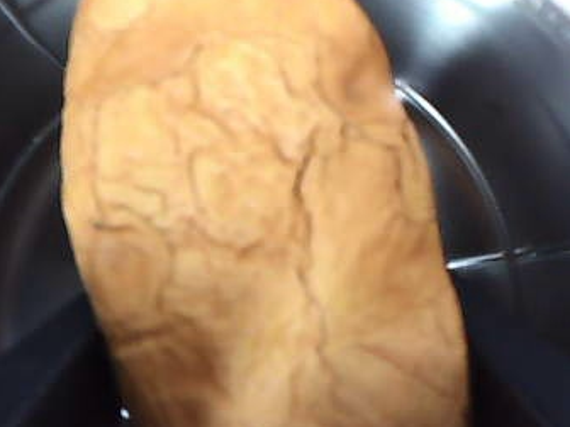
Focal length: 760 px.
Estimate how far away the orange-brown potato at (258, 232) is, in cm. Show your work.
Real size ≈ 5.0 cm
Opposite edges: (80, 273), (433, 194)
Size in pixels = √((433 − 80)² + (273 − 194)²) = 362 px
Depth = focal length × real size / size in pixels = 760 × 5.0 / 362 = 10.5 cm
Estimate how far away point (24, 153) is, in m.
0.158
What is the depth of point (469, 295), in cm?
10.9
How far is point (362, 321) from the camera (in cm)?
9.6
